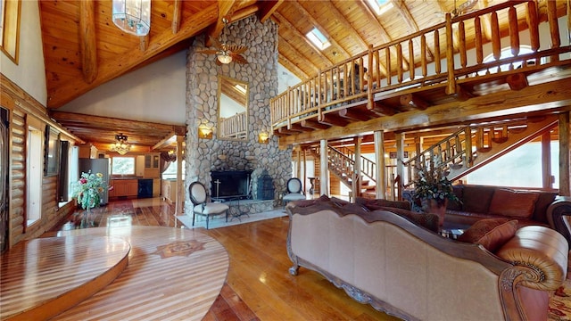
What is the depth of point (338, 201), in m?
2.736
